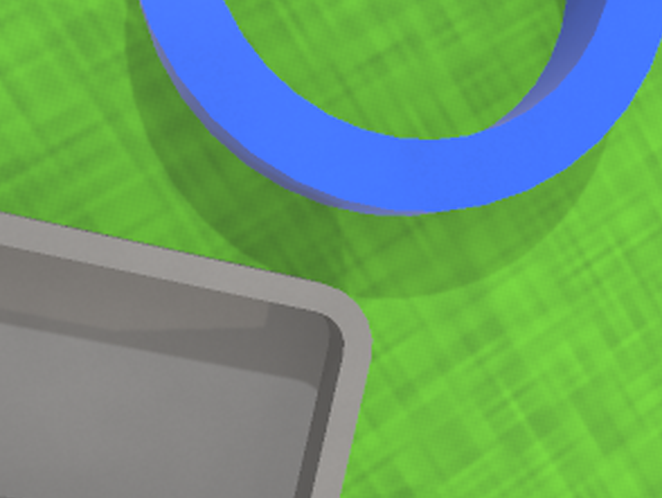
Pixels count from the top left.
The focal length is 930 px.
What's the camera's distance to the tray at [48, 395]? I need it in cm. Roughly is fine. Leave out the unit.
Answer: 18
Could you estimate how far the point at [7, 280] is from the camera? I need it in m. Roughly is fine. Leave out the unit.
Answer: 0.18
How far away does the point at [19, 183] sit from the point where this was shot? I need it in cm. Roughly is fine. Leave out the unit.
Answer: 19
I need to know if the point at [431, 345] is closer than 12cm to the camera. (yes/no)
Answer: No.
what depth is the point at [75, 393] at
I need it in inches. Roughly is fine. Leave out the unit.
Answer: 7
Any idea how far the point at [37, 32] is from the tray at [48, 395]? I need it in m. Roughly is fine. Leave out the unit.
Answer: 0.07
